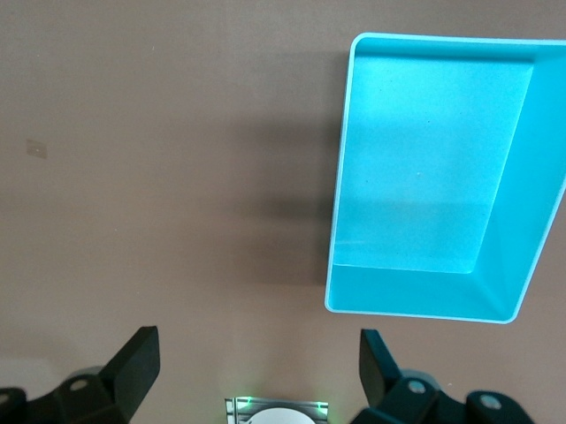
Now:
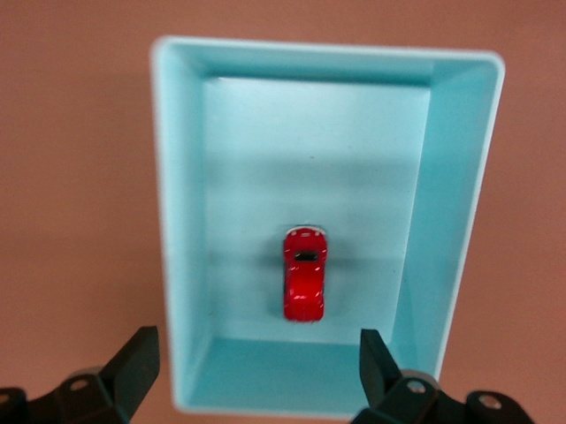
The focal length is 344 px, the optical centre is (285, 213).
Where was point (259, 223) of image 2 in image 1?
[380, 174]
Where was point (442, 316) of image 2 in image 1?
[535, 242]
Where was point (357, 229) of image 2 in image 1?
[458, 179]
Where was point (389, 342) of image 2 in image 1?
[472, 270]
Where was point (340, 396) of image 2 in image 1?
[443, 304]
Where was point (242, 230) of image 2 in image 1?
[366, 180]
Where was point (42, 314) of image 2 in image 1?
[201, 245]
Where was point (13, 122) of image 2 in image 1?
[195, 93]
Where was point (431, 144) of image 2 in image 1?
[530, 111]
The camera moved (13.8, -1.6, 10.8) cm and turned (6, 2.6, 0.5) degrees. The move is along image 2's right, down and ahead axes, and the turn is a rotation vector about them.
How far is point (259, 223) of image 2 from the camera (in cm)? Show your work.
Match in image 1: (380, 174)
Lens distortion: small
With the camera's turn undone = (380, 174) rotated by (-6, -2.6, -0.5) degrees = (363, 210)
Shift in x = 363 - 259 = 104 px
Pixels from centre = 363 - 285 = 78 px
Depth = (focal length * move right - pixels from centre * move ahead) / shift = (344 * 13.8 - 78 * 10.8) / 104 = (4747.2 - 842.4) / 104 = 3904.8 / 104 = 37.5 cm
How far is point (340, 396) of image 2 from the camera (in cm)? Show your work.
Match in image 1: (443, 304)
Lens distortion: small
With the camera's turn undone = (443, 304) rotated by (-6, -2.6, -0.5) degrees = (430, 340)
Shift in x = 430 - 340 = 90 px
Pixels from centre = 430 - 285 = 145 px
Depth = (focal length * move right - pixels from centre * move ahead) / shift = (344 * 13.8 - 145 * 10.8) / 90 = (4747.2 - 1566) / 90 = 3181.2 / 90 = 35.3 cm
